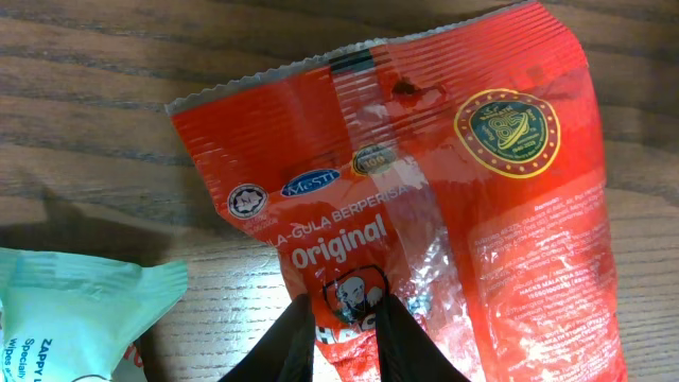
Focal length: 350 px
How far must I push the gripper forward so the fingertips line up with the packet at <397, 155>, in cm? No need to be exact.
1cm
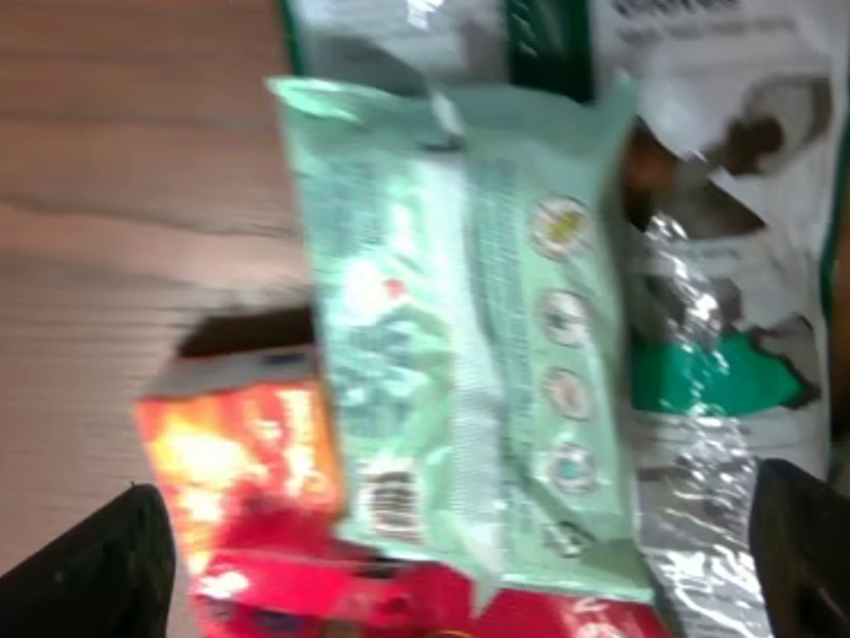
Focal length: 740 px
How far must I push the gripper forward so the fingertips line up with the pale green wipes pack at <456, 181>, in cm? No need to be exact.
8cm
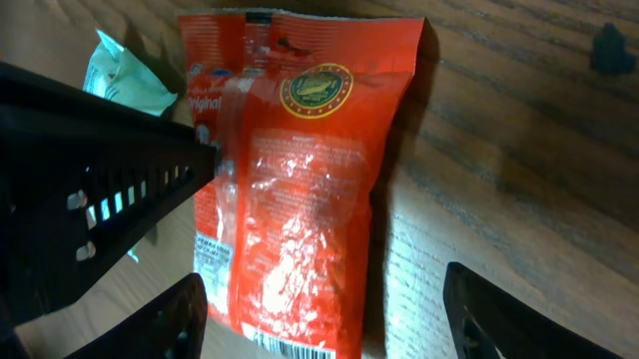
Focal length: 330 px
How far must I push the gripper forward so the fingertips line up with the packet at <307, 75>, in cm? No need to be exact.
6cm
